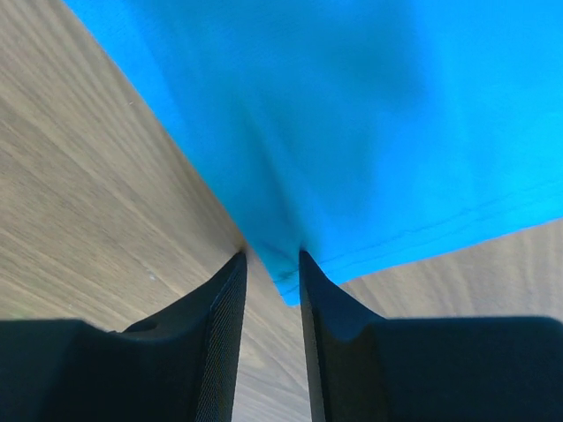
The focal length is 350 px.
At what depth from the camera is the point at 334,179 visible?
12.6 centimetres

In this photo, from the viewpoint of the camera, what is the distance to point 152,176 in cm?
12.1

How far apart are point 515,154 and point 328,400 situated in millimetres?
110

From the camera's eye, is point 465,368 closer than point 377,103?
Yes

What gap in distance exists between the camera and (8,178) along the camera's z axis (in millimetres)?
118

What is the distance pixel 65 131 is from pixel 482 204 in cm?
15.2

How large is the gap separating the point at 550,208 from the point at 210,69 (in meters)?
0.14

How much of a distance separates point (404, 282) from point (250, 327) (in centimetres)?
8.6

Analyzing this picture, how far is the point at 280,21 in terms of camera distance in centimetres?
8.9

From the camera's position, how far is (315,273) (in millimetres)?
116

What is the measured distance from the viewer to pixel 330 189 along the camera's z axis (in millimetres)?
130

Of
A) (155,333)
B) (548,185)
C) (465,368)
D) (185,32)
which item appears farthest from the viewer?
(548,185)

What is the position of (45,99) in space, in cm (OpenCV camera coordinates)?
(-6.8, -3.2, 10.0)

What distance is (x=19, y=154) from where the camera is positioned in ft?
0.37

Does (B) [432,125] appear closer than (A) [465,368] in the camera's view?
No

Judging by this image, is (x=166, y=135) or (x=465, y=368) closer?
(x=465, y=368)

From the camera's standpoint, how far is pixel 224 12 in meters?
0.09

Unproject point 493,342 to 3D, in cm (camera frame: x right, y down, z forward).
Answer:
(2.0, 1.3, 3.3)

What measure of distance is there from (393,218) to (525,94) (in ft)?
0.20

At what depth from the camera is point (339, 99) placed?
0.346 feet

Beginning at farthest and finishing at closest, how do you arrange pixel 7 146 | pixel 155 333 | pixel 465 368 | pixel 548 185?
pixel 548 185 → pixel 7 146 → pixel 155 333 → pixel 465 368

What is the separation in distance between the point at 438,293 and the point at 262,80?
0.480 ft

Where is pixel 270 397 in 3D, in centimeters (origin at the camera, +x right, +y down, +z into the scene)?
(-0.8, 14.7, 27.1)
